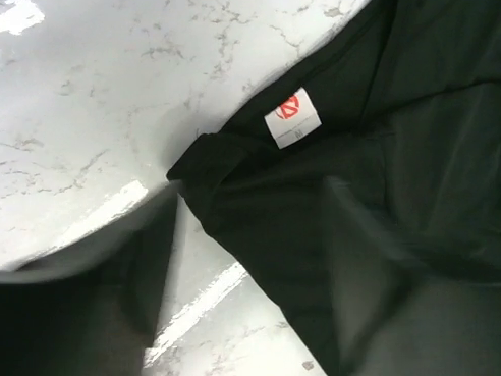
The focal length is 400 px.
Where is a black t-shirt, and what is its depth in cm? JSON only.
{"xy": [437, 104], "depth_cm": 28.6}
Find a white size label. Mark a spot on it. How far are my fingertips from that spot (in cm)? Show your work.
Where the fingertips would meet: at (251, 191), depth ~ 14.9 cm
White size label: at (294, 118), depth ~ 23.5 cm
Forward = object depth - fingertip depth = 23.5 - 14.9 = 8.6 cm
Right of the fingertips ~ 2.4 cm
Down from the fingertips ~ -3.2 cm
Distance = sqrt(forward**2 + right**2 + down**2) = sqrt(8.6**2 + 2.4**2 + (-3.2)**2) = 9.5 cm
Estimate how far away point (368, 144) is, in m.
0.256
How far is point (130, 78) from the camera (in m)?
0.191
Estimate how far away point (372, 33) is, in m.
0.246
